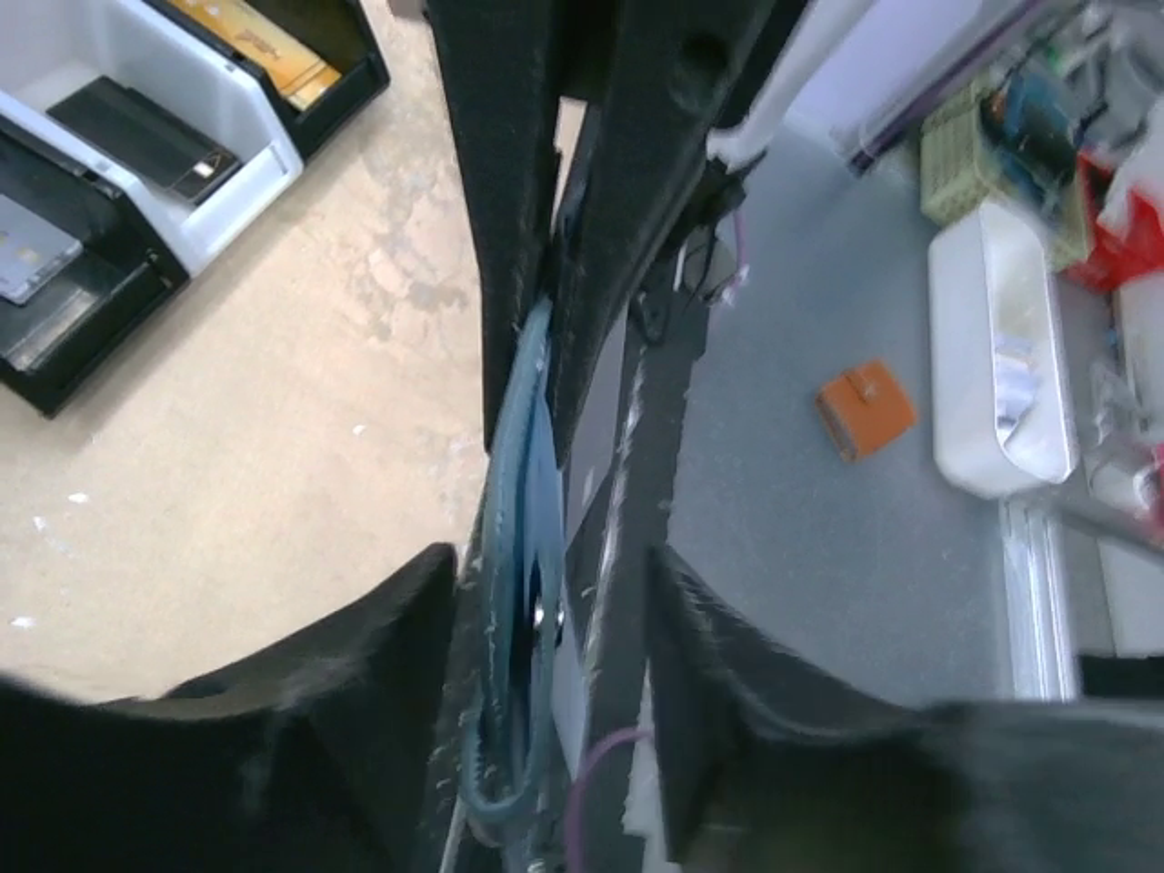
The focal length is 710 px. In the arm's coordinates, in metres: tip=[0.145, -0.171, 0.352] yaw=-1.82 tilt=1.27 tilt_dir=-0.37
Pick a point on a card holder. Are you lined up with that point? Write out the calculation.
Card holder: at (519, 602)
Spot straight below the gripper: (367, 688)
Gap right in the image ≈ -0.015 m (measured in the arm's xy plane; from this camera angle, the point appears right of the landing spot)
Gap up in the image ≈ -0.015 m (measured in the arm's xy plane; from this camera angle, the point appears above the landing spot)
Image right, in the arm's axes = (cos(yaw), sin(yaw)) = (cos(-1.82), sin(-1.82)) = (-0.247, -0.969)
Image up, in the arm's axes = (-sin(yaw), cos(yaw)) = (0.969, -0.247)
Move = gap right * image right + gap up * image up = -0.015 * (-0.247, -0.969) + (-0.015) * (0.969, -0.247) = (-0.011, 0.018) m
New position = tip + move = (0.145, -0.171) + (-0.011, 0.018) = (0.134, -0.153) m
Length of the move = sqrt((-0.011)^2 + 0.018^2) = 0.021 m
Lined up (within 0.02 m)? 0.021 >= 0.02, so no
